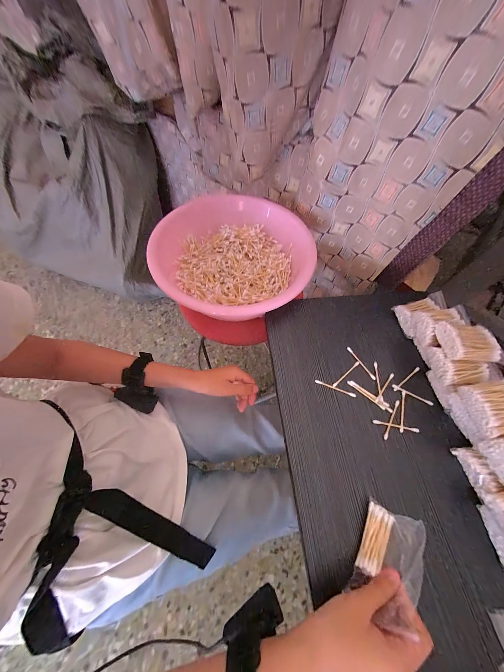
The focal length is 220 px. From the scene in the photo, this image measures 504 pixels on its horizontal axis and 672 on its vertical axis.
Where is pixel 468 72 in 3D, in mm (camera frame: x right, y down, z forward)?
(294, -357, 301)

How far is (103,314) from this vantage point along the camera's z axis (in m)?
0.98

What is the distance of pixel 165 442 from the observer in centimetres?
39.5

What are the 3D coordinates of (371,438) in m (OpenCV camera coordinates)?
(0.223, 0.192, 0.414)

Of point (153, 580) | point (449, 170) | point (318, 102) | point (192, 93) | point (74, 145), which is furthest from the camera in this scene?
point (74, 145)

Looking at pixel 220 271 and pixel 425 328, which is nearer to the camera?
pixel 425 328

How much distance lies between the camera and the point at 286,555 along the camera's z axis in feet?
2.12

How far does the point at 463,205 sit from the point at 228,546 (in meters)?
0.73

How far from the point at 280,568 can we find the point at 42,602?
0.61 meters

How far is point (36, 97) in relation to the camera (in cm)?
60.0

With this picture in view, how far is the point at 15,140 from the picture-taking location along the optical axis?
0.65 m

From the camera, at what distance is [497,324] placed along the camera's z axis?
3.300ft

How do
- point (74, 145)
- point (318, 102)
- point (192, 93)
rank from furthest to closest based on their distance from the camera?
1. point (74, 145)
2. point (192, 93)
3. point (318, 102)

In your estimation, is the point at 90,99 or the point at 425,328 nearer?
the point at 425,328

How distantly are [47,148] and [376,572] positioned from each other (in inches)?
47.31

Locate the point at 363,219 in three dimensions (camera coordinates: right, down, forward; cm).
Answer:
(25.4, -26.4, 50.4)

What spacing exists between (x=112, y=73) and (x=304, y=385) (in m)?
0.90

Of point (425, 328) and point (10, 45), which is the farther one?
point (10, 45)

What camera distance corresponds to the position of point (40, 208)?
74.1 centimetres

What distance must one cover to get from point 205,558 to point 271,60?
2.868 ft

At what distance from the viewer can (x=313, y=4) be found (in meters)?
0.37

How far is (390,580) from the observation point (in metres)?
0.25

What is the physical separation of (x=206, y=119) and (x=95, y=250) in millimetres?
564
